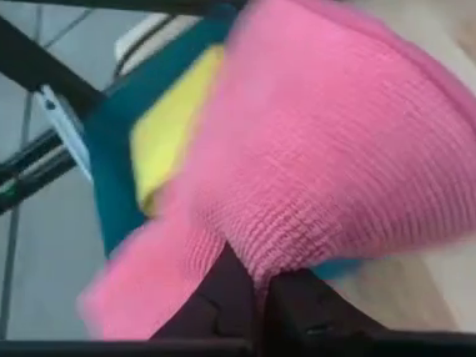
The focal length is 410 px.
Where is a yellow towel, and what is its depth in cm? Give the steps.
Location: (160, 132)
Opposite edges: (136, 185), (202, 52)
Apparent size = sqrt((202 - 136)^2 + (185 - 52)^2) = 148 px
Physical size: about 14.3 cm
Depth = focal length * physical size / apparent size = 410 * 14.3 / 148 = 39.6 cm
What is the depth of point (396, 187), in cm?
9.4
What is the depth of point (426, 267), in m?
0.248
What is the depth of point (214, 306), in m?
0.069
